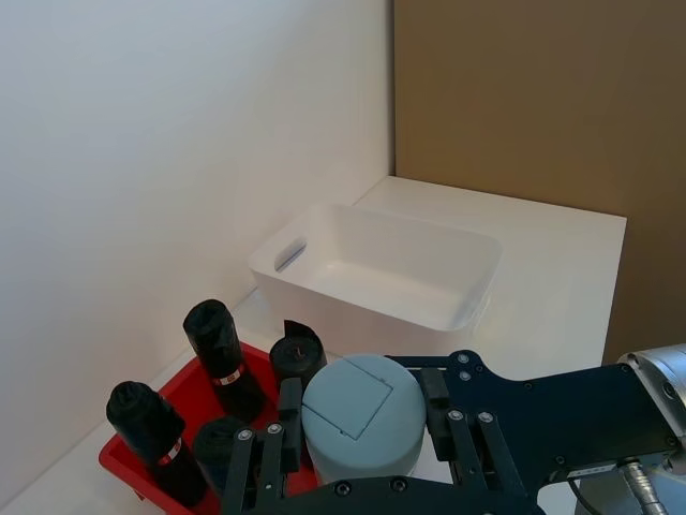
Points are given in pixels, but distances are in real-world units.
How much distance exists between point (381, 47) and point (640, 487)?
85.5cm

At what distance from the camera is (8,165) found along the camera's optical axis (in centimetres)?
36.2

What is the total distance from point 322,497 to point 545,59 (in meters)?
0.822

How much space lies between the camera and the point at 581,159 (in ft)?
2.584

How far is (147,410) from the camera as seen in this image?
0.334 m

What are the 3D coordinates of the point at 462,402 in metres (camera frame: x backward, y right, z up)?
(-0.209, 0.058, -0.075)

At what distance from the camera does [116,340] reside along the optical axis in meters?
0.493

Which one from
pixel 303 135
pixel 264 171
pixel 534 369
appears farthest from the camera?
pixel 303 135

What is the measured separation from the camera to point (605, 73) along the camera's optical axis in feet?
2.313

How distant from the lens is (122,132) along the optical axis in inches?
17.35

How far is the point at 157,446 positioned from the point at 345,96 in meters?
0.649

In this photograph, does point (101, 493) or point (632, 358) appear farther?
point (101, 493)

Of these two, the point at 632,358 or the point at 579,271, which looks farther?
the point at 579,271

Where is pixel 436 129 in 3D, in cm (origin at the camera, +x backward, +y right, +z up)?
(-90.5, 19.7, 26.2)

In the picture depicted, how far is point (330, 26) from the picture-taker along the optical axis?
0.701m

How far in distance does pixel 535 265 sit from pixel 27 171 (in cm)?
68.4

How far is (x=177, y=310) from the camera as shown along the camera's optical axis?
564 millimetres

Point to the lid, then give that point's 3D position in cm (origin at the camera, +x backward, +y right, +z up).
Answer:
(359, 413), at (-16.8, 0.6, -6.5)
